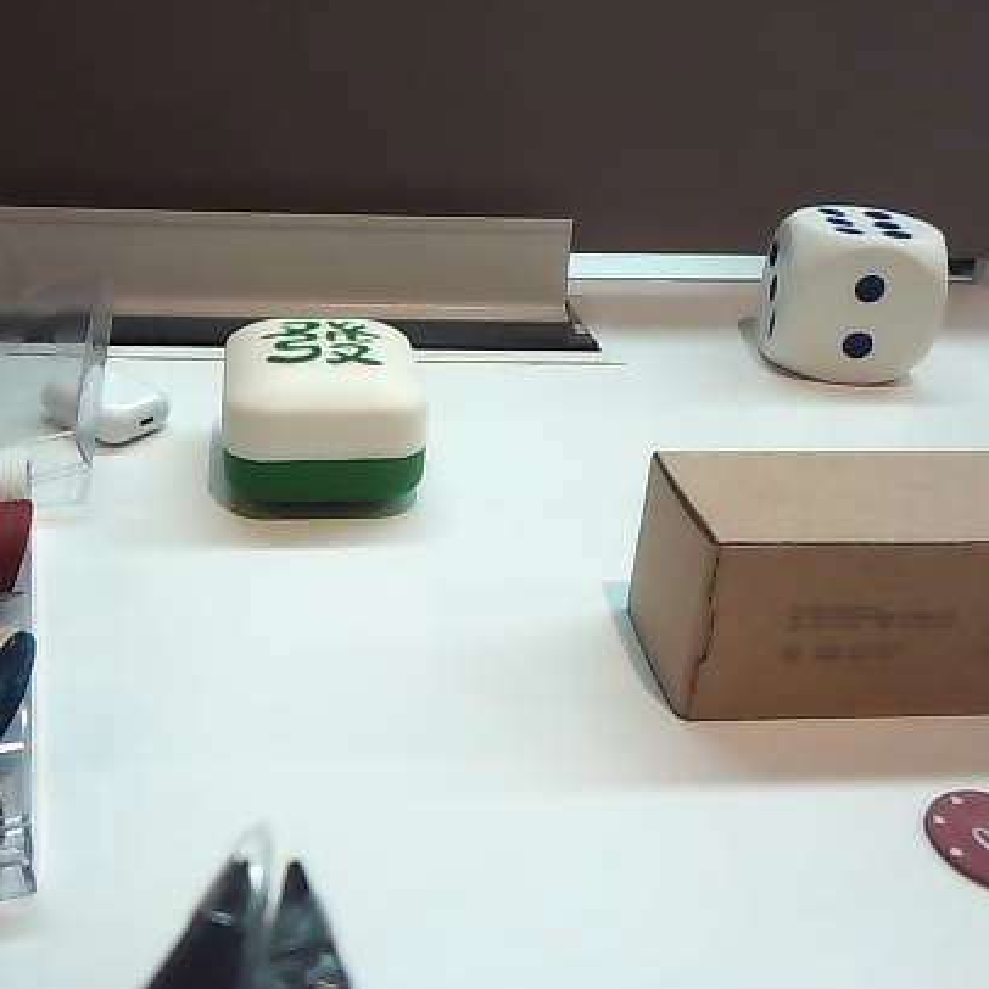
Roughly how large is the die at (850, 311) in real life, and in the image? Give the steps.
Physical size: about 9.9 cm
Endpoints: (842, 380), (863, 209)
Size in the image = sqrt((863 - 842)^2 + (380 - 209)^2) = 172 px
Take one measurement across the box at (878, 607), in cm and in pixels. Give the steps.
Physical size: about 8.8 cm
Endpoints: (877, 454), (880, 714)
Size in the image = sqrt((880 - 877)^2 + (714 - 454)^2) = 260 px
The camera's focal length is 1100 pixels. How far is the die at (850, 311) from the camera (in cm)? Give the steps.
Depth = focal length * physical size / size in the image = 1100 * 9.9 / 172 = 63.3 cm
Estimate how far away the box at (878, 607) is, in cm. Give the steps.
Depth = focal length * physical size / size in the image = 1100 * 8.8 / 260 = 37.2 cm
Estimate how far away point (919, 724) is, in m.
0.36
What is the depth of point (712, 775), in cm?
34.1
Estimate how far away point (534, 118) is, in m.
0.71
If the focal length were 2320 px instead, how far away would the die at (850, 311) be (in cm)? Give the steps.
Depth = focal length * physical size / size in the image = 2320 * 9.9 / 172 = 133.5 cm
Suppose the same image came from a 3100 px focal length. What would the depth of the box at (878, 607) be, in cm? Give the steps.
Depth = focal length * physical size / size in the image = 3100 * 8.8 / 260 = 104.9 cm
